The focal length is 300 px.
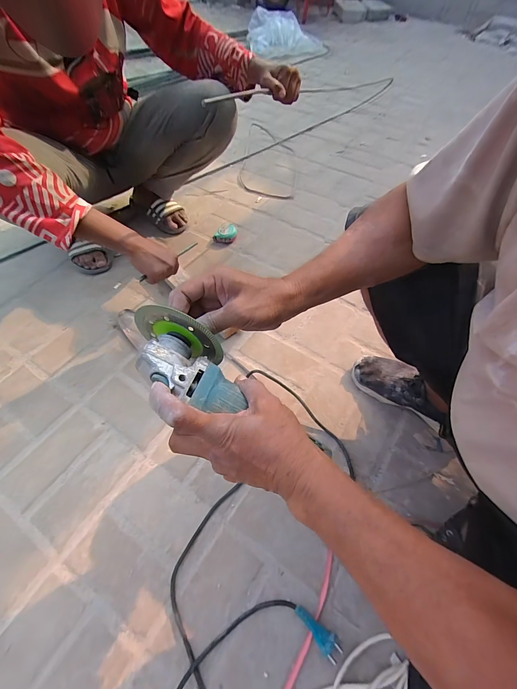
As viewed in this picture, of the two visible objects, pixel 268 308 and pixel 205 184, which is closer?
pixel 268 308

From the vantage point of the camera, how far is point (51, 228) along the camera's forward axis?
0.523 metres

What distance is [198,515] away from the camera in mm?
575

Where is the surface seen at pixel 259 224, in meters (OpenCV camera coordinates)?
(0.004, -0.430, 1.064)

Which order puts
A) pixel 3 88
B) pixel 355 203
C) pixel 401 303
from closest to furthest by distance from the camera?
pixel 401 303
pixel 3 88
pixel 355 203

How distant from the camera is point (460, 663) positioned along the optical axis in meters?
0.177

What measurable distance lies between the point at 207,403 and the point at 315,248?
83.2 centimetres

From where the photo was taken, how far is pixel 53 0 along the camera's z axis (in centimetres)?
61.6

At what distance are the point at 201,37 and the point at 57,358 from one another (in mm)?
886

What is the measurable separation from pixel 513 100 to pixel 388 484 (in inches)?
24.51

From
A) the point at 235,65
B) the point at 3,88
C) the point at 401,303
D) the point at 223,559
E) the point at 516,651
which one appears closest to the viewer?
the point at 516,651

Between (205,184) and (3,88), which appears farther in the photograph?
(205,184)

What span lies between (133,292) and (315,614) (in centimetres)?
85.9

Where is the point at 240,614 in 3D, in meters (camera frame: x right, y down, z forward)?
(-0.030, 0.453, 0.499)

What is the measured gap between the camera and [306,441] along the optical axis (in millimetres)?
270

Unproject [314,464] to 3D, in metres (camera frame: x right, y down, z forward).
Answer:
(0.049, 0.103, 0.257)

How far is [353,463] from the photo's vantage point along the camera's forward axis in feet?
2.086

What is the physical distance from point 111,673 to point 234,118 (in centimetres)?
114.1

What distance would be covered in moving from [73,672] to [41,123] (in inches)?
42.97

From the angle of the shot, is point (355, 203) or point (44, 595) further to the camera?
point (355, 203)

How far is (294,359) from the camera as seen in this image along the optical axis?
0.773 meters

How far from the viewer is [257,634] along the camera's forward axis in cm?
48.7

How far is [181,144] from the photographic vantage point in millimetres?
818
